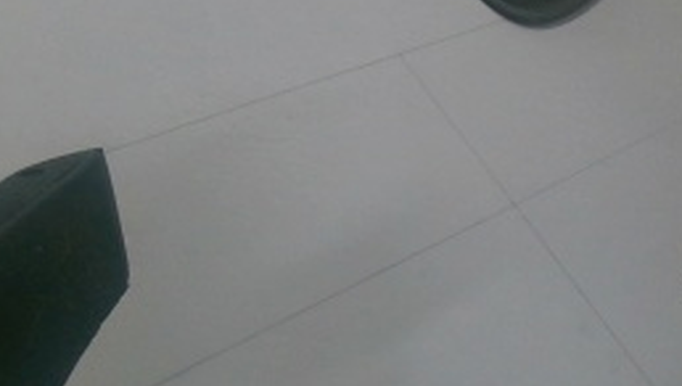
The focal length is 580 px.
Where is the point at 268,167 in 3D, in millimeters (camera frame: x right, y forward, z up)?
(-29, 235, 10)

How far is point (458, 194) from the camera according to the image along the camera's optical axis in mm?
240

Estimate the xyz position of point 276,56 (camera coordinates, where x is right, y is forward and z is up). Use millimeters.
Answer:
(-29, 268, 62)

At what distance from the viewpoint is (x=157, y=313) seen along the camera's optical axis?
0.198 meters

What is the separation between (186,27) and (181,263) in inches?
4.68

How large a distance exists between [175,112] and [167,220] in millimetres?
52

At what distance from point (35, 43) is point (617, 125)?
26.6 centimetres

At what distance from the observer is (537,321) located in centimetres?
21.3

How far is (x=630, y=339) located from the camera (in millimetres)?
213

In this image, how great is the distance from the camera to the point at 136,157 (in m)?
0.230

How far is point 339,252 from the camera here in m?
0.219

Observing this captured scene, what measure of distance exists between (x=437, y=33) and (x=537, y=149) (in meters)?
0.079

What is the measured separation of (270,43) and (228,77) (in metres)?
0.029

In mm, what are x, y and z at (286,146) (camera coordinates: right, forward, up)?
(-22, 241, 19)

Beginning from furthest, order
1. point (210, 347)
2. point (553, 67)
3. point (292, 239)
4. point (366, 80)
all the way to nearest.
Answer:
1. point (553, 67)
2. point (366, 80)
3. point (292, 239)
4. point (210, 347)

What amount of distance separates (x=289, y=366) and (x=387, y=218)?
2.78 inches

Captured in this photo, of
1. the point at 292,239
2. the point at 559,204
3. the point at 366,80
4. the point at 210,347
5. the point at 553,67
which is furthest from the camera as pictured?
the point at 553,67

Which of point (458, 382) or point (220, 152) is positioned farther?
point (220, 152)

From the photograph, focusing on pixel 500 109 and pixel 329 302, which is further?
pixel 500 109

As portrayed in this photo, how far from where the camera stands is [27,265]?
6.7 centimetres

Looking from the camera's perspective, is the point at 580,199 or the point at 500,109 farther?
the point at 500,109

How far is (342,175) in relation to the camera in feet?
0.779

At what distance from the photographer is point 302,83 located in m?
0.261
